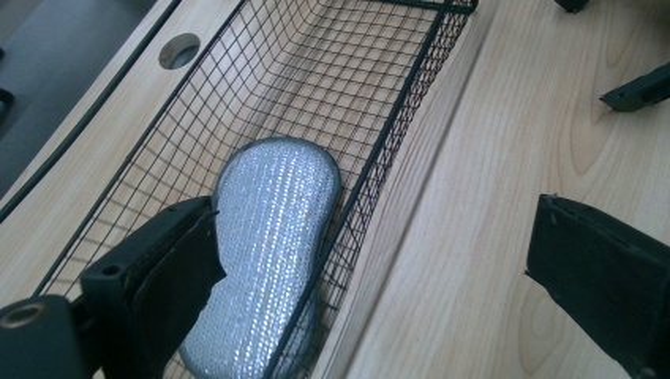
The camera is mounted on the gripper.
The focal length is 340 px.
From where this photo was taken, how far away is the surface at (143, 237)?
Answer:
I'd say 69 millimetres.
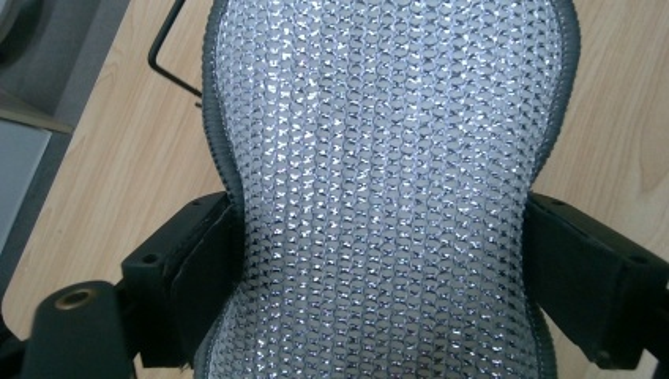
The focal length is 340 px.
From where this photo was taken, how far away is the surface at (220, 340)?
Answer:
I'd say 85 millimetres.
